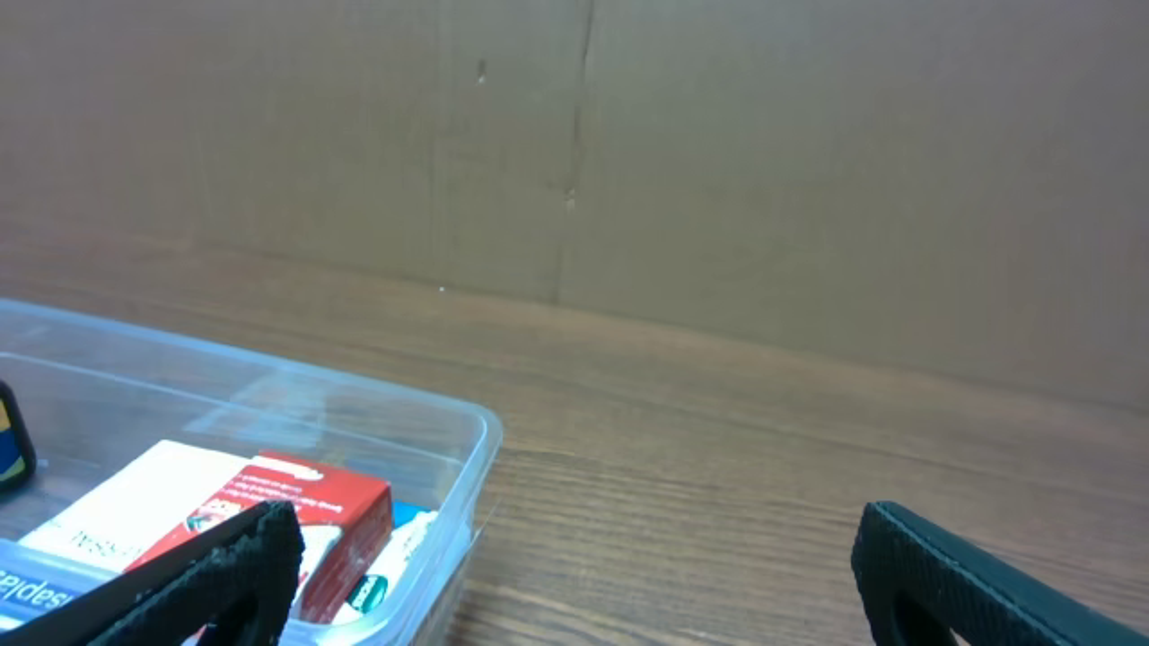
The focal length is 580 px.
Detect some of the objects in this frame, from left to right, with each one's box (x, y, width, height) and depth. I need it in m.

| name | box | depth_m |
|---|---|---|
| clear plastic bin | [0, 300, 503, 344] | 0.328 |
| red and white box | [129, 452, 264, 171] | 0.243 |

